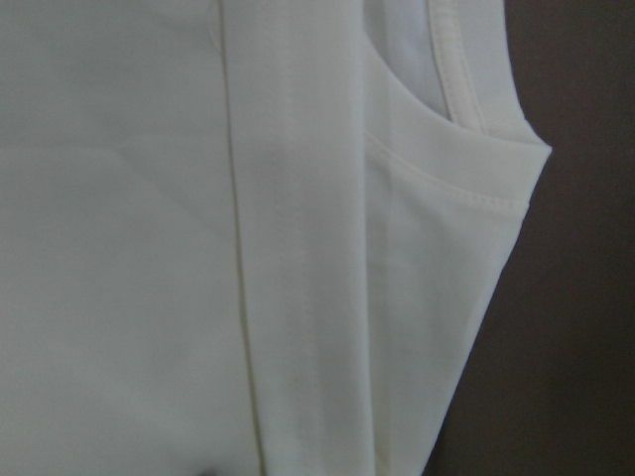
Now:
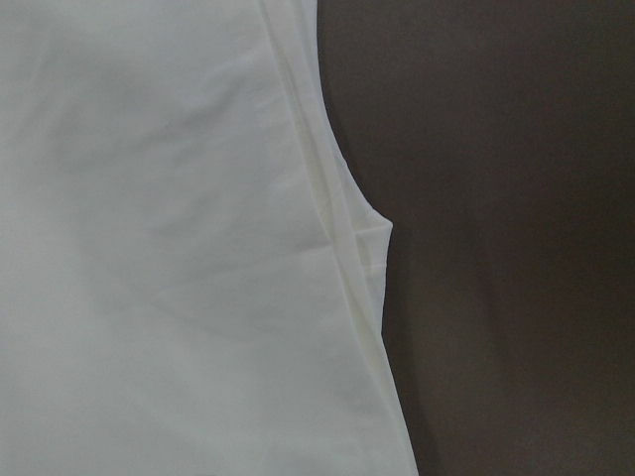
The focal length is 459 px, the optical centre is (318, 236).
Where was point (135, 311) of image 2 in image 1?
[83, 161]
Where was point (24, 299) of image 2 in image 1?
out of view
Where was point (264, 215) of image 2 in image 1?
[367, 71]
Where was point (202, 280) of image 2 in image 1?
[231, 143]
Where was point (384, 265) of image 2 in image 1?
[519, 206]
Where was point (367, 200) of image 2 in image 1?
[520, 105]
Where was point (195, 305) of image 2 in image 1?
[205, 183]
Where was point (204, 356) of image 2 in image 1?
[196, 275]
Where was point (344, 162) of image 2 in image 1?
[506, 36]
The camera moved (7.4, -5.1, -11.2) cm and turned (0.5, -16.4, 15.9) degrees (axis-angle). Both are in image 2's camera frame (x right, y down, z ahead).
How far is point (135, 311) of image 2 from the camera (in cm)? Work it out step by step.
Same point in image 1: (83, 161)
Lens distortion: small
With the camera's turn undone = (83, 161) rotated by (-0.5, 16.4, -15.9) degrees = (220, 216)
Shift in y = 216 - 311 = -95 px
Pixels from centre = 216 - 236 = -20 px
Depth = (focal length * move down - pixels from centre * move ahead) / shift = (459 * (-5.1) - (-20) * (-11.2)) / (-95) = (-2340.9 - 224) / (-95) = -2564.9 / (-95) = 27.0 cm
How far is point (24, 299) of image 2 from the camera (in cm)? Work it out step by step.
Same point in image 1: out of view, so can't triangulate
Estimated depth ~ 27.6 cm
